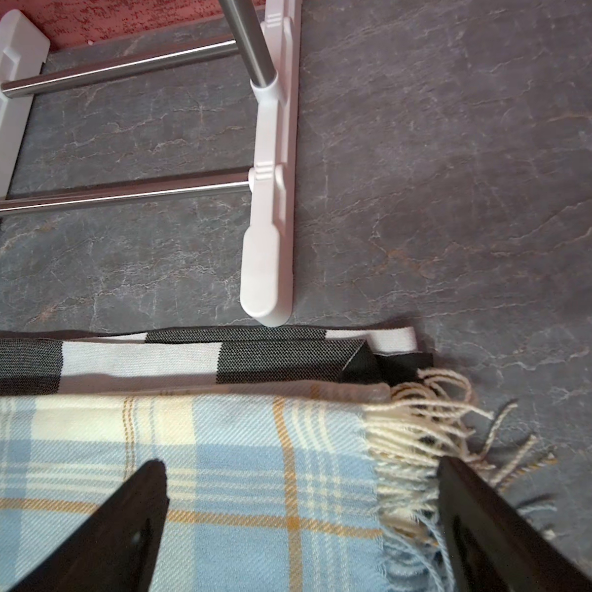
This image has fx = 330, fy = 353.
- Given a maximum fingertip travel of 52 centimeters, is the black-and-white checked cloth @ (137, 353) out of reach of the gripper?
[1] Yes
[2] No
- [2]
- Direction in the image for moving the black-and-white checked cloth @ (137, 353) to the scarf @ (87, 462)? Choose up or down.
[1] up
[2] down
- [2]
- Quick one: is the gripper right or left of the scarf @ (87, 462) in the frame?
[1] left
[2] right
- [2]
